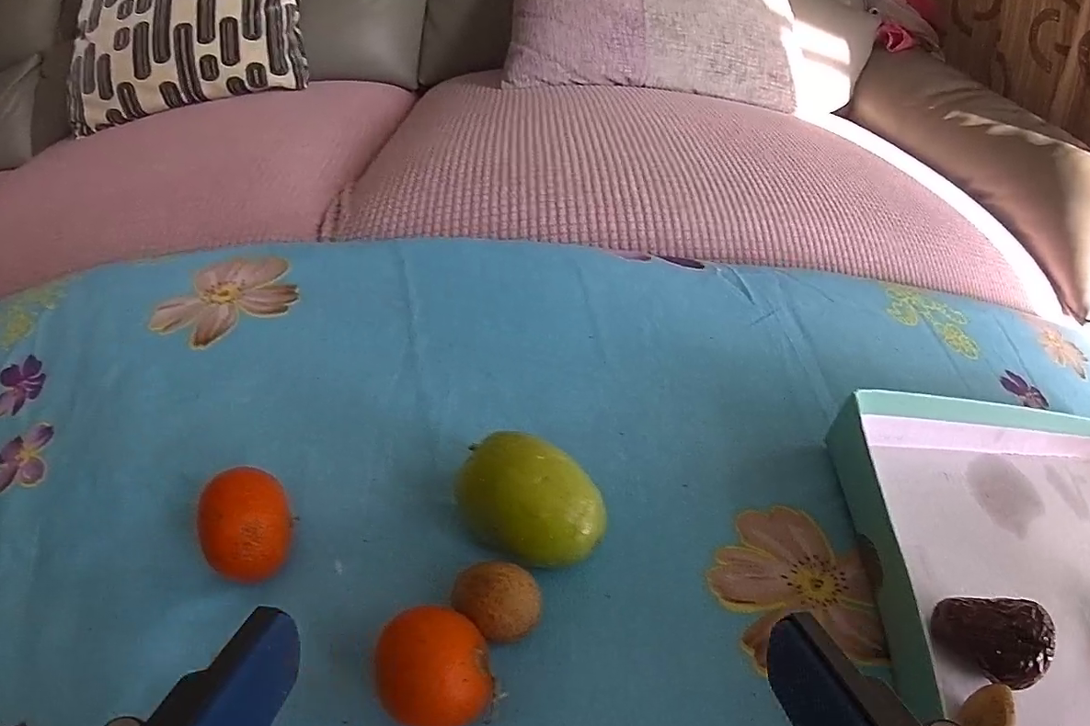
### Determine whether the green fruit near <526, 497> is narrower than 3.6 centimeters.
nope

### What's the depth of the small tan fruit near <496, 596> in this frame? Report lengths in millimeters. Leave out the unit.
161

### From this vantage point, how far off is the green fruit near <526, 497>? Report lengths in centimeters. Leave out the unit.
17.1

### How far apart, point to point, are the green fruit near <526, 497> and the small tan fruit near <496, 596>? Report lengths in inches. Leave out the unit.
1.2

